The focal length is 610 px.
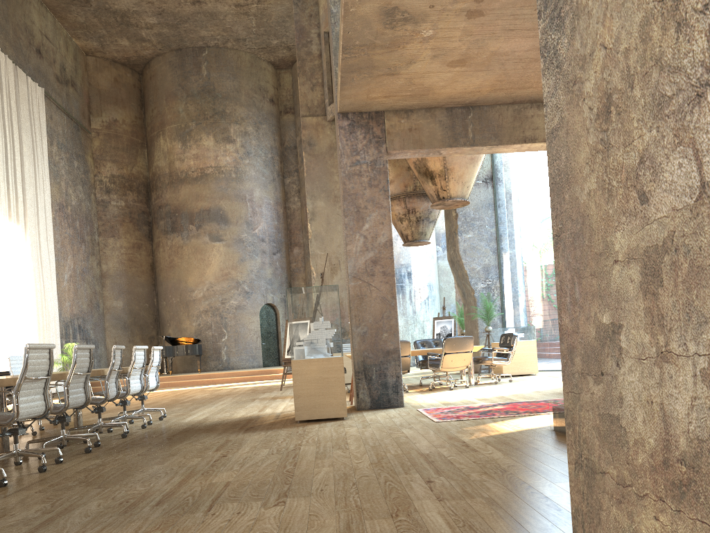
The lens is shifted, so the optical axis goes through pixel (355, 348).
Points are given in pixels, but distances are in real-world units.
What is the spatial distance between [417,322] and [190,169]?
31.4 feet

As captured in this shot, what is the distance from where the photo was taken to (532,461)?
13.0ft

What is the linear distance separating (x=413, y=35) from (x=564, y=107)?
5490 millimetres

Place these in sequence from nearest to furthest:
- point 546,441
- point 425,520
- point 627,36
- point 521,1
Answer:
point 627,36 < point 425,520 < point 546,441 < point 521,1

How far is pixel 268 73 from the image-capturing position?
22.5m

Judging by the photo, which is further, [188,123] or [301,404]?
[188,123]

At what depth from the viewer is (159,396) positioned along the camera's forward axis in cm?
1405

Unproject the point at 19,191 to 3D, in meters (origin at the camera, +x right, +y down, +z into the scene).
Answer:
(-8.50, -4.00, 15.45)

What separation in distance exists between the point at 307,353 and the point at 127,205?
10.3 metres

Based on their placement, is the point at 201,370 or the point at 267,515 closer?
the point at 267,515

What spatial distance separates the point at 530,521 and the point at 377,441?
2.60m

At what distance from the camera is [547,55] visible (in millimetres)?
1275

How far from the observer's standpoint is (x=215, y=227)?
21.1 meters

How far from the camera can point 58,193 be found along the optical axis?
1811 centimetres

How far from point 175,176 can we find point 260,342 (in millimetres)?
6501

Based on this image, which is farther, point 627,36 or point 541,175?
point 541,175

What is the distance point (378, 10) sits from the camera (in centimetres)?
552

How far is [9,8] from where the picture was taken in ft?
52.0

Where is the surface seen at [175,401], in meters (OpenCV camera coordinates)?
(-3.54, 1.03, 12.02)

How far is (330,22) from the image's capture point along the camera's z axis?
26.0ft

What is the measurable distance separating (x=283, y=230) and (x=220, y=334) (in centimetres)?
469

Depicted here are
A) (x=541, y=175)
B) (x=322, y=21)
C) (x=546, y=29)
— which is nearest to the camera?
(x=546, y=29)

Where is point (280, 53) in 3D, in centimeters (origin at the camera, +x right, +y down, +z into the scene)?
(-268, -1063, 2191)
